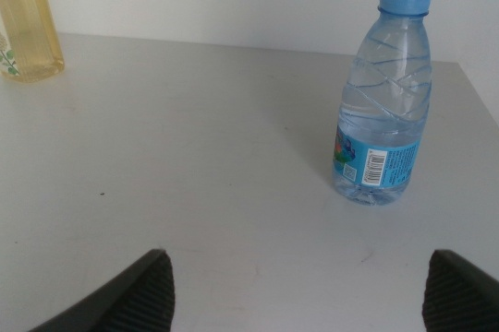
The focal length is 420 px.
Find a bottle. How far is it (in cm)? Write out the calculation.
Pixel: (385, 93)
Edge pixels: (343, 93), (428, 107)
Apparent span = √((428 − 343)² + (107 − 93)²) = 86 px
Real span ≈ 6.0 cm
Depth = focal length × real span ÷ apparent span = 420 × 6.0 ÷ 86 = 29.3 cm
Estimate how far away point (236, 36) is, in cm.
61.9
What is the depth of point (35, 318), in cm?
24.8
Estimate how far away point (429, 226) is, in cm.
32.6
